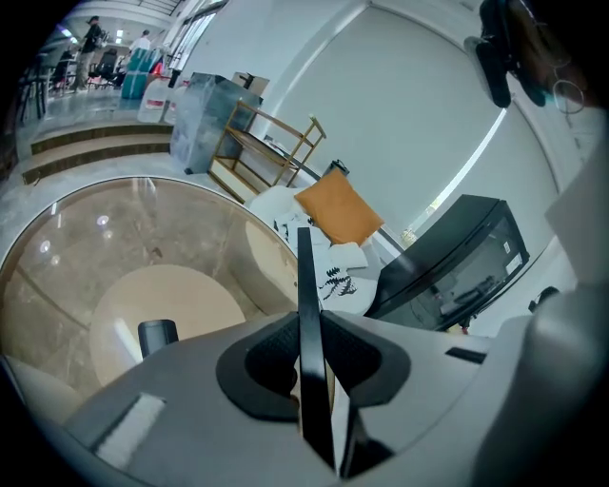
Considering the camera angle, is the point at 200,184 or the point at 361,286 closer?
the point at 361,286

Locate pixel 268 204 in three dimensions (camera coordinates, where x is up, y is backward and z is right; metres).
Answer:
(0.216, -0.757, -0.204)

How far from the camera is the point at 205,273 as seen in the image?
39.5cm

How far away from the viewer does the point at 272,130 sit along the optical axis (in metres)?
1.280

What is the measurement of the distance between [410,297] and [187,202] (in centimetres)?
89.5

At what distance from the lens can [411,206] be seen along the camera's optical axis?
3.525 ft

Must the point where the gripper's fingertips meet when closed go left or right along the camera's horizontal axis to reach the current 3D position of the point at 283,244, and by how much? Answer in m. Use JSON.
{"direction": "left", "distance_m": 0.062}

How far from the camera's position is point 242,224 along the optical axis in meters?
0.347

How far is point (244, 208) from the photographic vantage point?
13.30 inches

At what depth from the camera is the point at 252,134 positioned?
114.5 cm

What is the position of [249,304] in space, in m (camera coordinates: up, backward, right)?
(-0.183, -0.394, -0.168)

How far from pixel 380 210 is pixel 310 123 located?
101.8 centimetres

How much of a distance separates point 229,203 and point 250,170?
1.102 meters

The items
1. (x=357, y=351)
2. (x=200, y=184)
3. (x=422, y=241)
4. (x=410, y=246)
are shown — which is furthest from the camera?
(x=200, y=184)

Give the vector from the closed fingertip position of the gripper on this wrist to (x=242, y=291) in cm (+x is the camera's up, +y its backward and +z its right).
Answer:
(-9.1, -29.0, -20.0)

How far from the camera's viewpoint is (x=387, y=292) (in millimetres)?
698

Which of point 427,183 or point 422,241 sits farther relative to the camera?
point 427,183

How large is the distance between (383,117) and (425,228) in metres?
1.028

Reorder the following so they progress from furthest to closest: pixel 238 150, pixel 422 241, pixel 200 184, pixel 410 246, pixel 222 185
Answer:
pixel 238 150, pixel 222 185, pixel 200 184, pixel 410 246, pixel 422 241

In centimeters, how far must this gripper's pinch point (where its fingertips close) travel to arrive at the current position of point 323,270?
68.1

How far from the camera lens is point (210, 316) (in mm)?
336

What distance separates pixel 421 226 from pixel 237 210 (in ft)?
4.714

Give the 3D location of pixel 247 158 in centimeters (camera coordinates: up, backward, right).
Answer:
(81.6, -120.6, -55.8)

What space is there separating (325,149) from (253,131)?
71.8cm

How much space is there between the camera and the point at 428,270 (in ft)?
1.736

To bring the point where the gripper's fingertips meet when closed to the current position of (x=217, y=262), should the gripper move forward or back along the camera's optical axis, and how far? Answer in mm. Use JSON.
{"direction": "forward", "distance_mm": 279}
